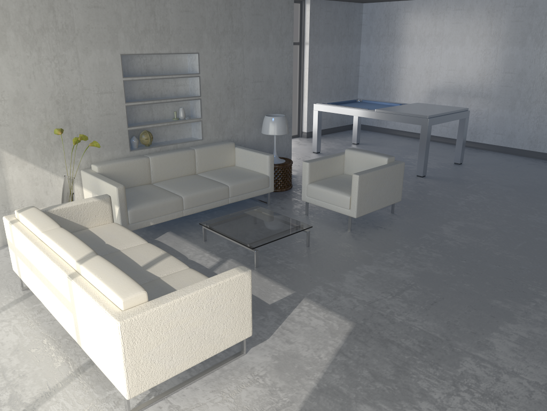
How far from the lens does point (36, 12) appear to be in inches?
162

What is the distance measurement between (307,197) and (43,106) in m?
2.72

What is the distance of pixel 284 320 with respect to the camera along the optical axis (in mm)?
3239

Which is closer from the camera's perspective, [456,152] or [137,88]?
[137,88]

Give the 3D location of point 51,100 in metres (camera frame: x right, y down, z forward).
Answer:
(-2.05, -0.97, 4.38)

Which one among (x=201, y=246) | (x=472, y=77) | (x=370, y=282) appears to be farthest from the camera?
(x=472, y=77)

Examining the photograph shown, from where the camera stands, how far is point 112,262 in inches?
127

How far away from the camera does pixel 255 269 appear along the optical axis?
13.0 feet

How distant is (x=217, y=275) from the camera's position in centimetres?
260

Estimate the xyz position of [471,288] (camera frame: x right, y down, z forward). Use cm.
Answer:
(153, 64, 366)

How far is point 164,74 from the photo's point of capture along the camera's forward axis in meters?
5.26

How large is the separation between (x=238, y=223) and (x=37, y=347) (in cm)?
201

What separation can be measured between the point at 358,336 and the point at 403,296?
665 millimetres

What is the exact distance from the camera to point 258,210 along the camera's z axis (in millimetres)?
4770

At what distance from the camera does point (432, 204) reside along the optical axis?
555cm

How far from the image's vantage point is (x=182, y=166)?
5.25 metres

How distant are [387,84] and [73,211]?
7309 mm

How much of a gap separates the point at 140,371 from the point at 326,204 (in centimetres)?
297

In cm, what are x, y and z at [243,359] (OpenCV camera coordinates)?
(-18, 92, 285)

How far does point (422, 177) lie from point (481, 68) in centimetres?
279

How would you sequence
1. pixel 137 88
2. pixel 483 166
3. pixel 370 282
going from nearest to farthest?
pixel 370 282 < pixel 137 88 < pixel 483 166

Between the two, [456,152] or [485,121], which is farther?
[485,121]
